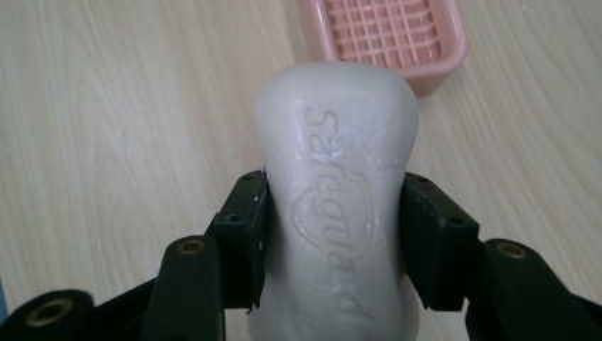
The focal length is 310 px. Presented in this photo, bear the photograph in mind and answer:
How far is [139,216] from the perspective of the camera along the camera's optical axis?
0.590 feet

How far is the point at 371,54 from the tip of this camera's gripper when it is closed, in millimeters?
111

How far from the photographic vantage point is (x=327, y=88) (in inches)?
2.92

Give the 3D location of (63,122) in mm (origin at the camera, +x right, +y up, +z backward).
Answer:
(-142, 29, -184)

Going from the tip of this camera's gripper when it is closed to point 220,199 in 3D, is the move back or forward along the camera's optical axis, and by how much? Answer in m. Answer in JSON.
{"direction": "forward", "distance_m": 0.072}

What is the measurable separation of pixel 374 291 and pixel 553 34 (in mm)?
251

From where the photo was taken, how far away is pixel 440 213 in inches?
2.63

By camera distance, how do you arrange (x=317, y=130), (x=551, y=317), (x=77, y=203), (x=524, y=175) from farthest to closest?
(x=524, y=175) → (x=77, y=203) → (x=317, y=130) → (x=551, y=317)

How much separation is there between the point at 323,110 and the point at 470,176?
6.42 inches

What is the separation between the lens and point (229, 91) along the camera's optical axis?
0.19 meters

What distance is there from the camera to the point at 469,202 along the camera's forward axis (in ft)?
0.64

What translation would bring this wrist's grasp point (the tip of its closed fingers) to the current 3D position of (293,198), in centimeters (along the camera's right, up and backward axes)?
(-1.1, 0.2, 4.0)

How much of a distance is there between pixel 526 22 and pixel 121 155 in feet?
0.93

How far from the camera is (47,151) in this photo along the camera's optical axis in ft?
0.59

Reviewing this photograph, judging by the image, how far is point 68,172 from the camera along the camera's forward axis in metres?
0.18

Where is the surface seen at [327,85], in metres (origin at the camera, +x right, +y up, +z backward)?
(0.007, 0.021, -0.074)

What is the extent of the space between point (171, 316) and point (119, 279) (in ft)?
0.52

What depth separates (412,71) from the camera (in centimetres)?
16.8

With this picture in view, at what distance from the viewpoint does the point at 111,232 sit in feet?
0.58

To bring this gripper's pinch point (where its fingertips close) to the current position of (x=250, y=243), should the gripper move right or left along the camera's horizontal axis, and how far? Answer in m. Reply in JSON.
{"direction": "left", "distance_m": 0.020}

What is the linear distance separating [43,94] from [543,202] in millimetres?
320

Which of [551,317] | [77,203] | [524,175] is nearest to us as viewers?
[551,317]

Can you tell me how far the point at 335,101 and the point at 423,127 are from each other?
146 millimetres

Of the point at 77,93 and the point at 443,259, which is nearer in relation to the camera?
the point at 443,259

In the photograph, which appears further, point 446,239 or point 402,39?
point 402,39

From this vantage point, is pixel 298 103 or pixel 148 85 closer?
pixel 298 103

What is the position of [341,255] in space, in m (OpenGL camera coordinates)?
(0.009, -0.018, -0.068)
